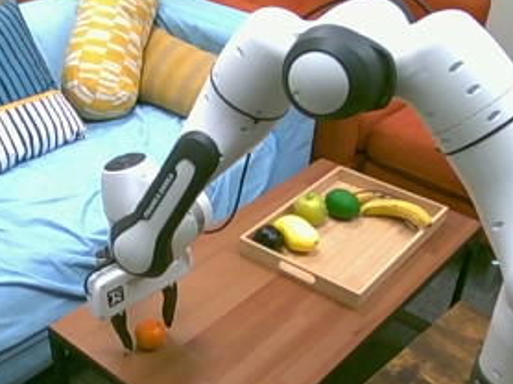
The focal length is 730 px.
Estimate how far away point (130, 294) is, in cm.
121.3
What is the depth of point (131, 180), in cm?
110.2
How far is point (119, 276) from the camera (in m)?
1.183
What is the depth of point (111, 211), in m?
1.133
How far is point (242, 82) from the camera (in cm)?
90.1
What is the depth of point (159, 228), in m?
1.005
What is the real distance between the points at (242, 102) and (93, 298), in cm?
43.7
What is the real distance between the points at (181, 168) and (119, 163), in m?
0.191
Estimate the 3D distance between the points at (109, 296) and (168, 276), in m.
0.121
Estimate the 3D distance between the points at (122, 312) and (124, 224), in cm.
24.2
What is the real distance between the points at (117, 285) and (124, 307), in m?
0.047
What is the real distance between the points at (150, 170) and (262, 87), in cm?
27.2
